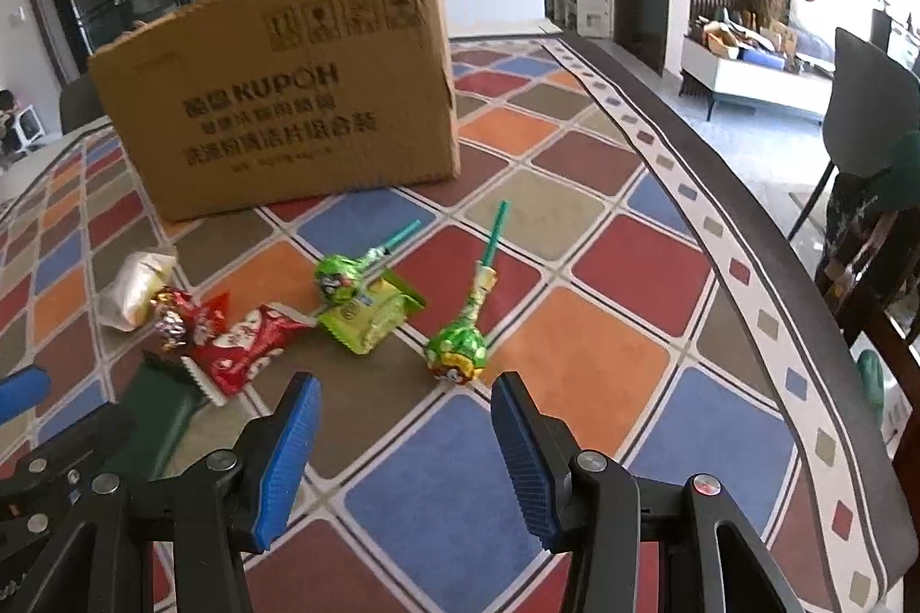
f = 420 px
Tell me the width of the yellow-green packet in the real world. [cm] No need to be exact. approx. 2 centimetres
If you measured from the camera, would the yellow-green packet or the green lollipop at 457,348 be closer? the green lollipop
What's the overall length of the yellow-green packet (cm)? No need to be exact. approx. 4 centimetres
